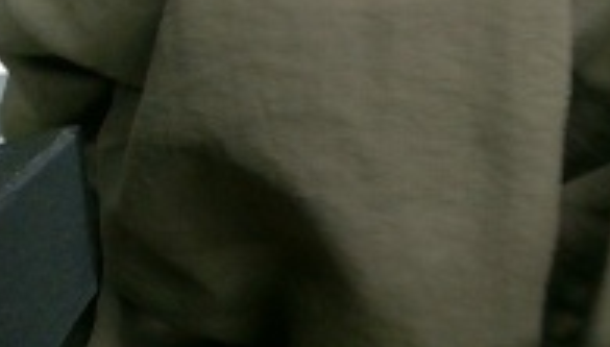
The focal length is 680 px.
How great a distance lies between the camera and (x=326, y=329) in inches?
3.85

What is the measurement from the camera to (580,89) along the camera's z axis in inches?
3.52

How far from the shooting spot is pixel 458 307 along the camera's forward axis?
0.300ft

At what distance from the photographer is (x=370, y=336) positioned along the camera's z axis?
93 millimetres

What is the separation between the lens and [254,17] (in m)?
0.085

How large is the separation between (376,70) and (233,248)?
2.9 cm

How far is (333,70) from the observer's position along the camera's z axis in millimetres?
86

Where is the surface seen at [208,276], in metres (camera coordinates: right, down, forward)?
(-0.012, 0.013, 0.091)

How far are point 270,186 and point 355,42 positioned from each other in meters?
0.021

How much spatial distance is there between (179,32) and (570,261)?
0.197ft

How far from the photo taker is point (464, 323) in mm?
92

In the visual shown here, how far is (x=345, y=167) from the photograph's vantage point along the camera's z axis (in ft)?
0.290

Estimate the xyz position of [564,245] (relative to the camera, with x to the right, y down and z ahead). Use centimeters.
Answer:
(3.6, 1.0, 9.2)

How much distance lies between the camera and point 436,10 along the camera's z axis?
86mm

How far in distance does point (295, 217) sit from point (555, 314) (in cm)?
4.0

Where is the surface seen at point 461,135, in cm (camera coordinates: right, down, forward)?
(2.1, -0.5, 8.8)

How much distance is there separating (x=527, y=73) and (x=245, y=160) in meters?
0.039
